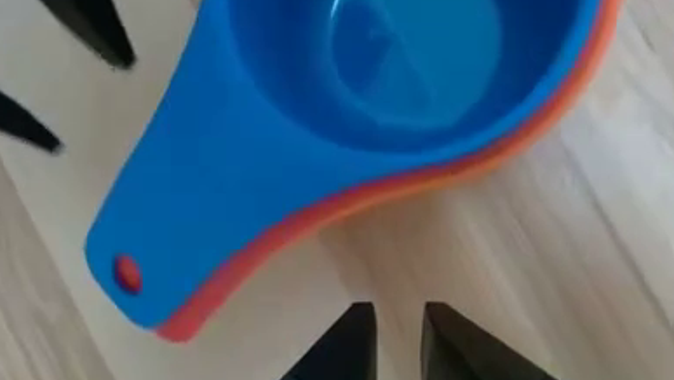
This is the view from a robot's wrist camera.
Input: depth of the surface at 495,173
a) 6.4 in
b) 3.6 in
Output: a
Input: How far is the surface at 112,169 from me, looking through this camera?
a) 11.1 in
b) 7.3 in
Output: b
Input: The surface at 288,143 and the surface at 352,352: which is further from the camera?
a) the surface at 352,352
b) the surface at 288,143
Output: b
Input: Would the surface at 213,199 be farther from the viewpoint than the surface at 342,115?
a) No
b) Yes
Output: a
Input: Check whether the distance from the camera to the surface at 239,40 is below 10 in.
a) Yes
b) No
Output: a
